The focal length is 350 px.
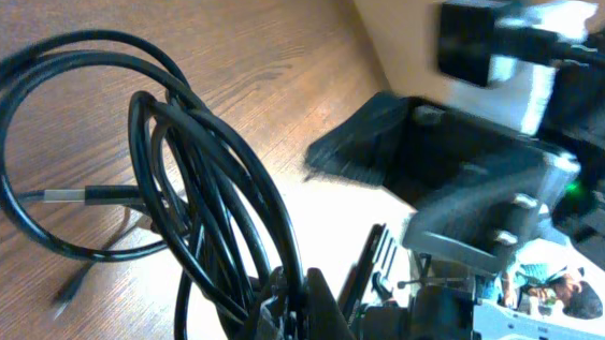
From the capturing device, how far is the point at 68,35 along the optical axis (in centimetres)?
27.5

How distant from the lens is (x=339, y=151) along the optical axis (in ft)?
0.640

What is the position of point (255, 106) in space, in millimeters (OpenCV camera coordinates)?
(-60, -80, 440)

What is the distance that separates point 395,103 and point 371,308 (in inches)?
13.79

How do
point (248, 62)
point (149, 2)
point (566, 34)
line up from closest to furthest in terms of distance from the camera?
point (566, 34) → point (149, 2) → point (248, 62)

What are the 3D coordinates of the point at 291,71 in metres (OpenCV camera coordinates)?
(-0.016, -0.149, 0.522)

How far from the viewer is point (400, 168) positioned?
0.229 meters

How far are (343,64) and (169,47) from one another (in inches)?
15.23

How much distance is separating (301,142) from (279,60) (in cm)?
12.2

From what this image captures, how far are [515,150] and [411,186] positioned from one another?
0.071 metres

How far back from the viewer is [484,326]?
37.6 centimetres

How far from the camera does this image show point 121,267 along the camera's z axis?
27.6 centimetres

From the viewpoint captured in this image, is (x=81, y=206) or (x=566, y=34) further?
(x=81, y=206)

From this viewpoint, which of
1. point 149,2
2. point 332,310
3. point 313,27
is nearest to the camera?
point 332,310

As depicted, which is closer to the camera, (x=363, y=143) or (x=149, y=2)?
(x=363, y=143)

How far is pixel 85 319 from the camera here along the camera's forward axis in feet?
0.816

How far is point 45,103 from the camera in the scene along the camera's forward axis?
255 mm

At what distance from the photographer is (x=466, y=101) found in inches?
7.49

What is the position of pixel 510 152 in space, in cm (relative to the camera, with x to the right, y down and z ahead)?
(9.8, -0.8, 16.3)

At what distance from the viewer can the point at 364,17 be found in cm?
79.5

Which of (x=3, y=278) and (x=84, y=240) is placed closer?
(x=3, y=278)

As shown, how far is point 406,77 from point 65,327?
789mm

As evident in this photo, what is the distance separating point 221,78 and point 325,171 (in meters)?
0.257
